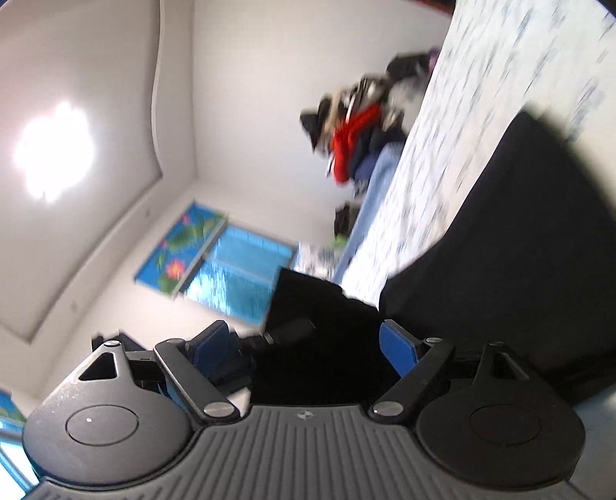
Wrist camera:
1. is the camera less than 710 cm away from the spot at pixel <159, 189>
Yes.
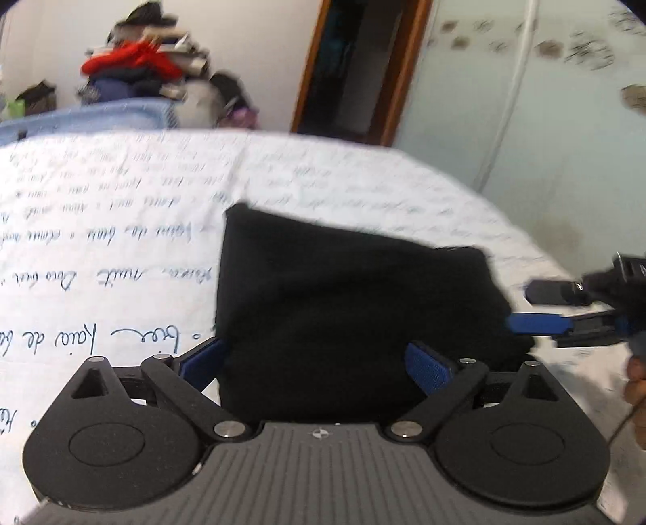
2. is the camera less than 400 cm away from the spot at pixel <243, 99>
Yes.
